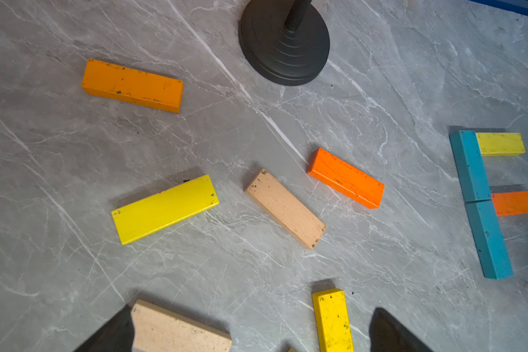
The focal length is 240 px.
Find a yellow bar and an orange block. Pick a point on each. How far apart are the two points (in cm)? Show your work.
Yellow bar: pixel (175, 204), depth ≈ 22.2 cm
Orange block: pixel (330, 169), depth ≈ 26.9 cm
Gap in the image plane ≈ 15.9 cm
Depth gap = 26.9 - 22.2 = 4.7 cm
Distance = sqrt(gap in the image plane^2 + depth gap^2) = sqrt(15.9^2 + 4.7^2) = 16.6 cm
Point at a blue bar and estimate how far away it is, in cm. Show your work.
Position in the image: (462, 139)
Opposite edges: (461, 131), (478, 200)
Size in pixels = sqrt((478 - 461)^2 + (200 - 131)^2) = 71 px
True size ≈ 8.9 cm
Distance from the camera = focal length * true size / size in pixels = 240 * 8.9 / 71 = 30.1 cm
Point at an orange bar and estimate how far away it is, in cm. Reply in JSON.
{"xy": [515, 202], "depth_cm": 32.9}
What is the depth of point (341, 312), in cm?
24.2
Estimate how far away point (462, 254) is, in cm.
30.9
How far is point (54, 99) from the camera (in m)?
0.228
